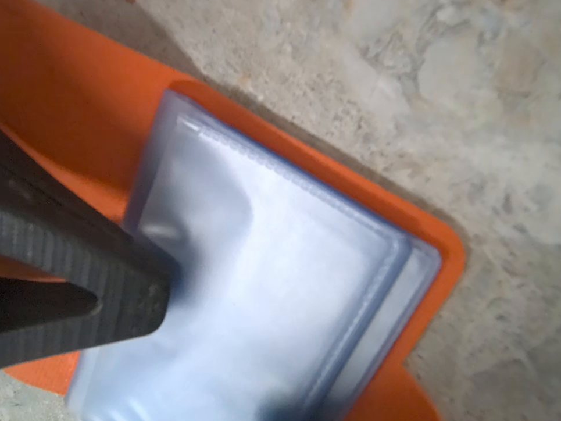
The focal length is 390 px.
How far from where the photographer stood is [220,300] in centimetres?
9.3

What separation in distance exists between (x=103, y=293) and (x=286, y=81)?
59mm

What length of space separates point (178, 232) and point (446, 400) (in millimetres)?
70

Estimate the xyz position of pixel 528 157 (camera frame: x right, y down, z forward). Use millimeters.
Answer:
(46, -9, 74)

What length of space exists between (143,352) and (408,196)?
77 mm

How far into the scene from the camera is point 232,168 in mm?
87

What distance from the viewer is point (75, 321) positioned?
8.2 cm

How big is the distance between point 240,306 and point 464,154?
0.186ft

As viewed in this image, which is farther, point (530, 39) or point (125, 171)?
point (125, 171)

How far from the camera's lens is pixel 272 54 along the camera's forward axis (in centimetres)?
9.0

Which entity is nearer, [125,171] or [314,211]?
[314,211]

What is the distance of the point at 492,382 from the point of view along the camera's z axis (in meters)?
0.081

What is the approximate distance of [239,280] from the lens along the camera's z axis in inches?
3.57

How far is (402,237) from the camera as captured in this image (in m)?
0.079

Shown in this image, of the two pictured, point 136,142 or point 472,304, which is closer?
point 472,304

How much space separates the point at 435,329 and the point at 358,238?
0.083ft

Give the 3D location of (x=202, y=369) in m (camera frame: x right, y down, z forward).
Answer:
(-0.020, 0.038, 0.098)

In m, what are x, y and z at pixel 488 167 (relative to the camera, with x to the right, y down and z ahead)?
(0.040, -0.007, 0.076)

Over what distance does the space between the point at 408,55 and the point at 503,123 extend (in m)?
0.022

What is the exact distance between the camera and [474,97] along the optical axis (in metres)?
0.076

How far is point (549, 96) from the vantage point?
0.235 ft
